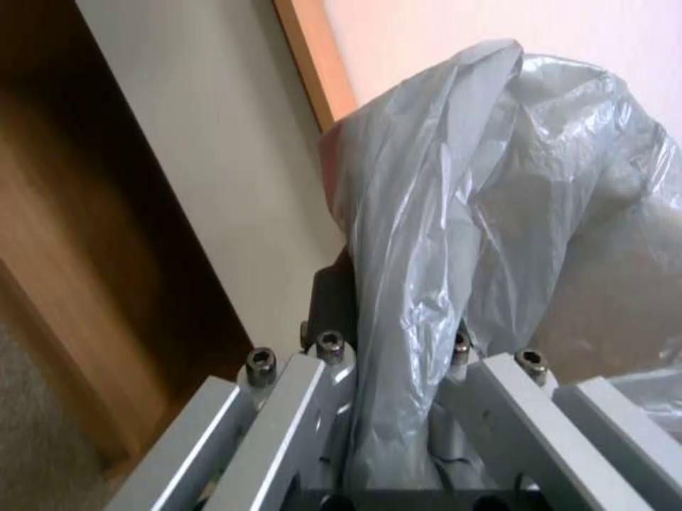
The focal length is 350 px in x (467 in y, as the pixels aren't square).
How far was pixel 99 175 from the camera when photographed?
508 mm

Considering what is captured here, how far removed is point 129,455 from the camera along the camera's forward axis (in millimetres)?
442

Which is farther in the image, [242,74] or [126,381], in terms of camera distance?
[126,381]

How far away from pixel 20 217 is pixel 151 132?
22.2 centimetres

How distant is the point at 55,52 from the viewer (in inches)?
17.07

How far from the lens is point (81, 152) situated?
0.49m

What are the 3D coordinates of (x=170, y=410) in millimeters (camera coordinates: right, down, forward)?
(-243, 164, 491)

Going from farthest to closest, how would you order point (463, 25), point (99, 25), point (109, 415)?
point (463, 25) → point (109, 415) → point (99, 25)

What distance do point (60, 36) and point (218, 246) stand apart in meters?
0.30

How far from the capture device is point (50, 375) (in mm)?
412

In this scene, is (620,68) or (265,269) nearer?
(265,269)

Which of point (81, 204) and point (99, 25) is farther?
point (81, 204)

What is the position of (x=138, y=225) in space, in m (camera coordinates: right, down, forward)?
(-0.324, -0.037, 0.553)

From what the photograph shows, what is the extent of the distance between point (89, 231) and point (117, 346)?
0.406ft

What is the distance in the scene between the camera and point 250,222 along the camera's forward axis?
0.33 metres

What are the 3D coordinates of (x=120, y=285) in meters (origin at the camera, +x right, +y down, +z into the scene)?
(-0.312, 0.031, 0.489)

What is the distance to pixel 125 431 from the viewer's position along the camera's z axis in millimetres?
435

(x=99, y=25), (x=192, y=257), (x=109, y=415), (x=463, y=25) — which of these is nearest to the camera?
(x=99, y=25)

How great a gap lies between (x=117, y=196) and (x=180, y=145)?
11.78 inches

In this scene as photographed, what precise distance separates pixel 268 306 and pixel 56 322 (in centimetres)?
25.6

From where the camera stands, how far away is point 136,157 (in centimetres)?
59.1

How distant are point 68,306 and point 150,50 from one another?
27.5 cm

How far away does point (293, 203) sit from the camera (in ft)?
1.04
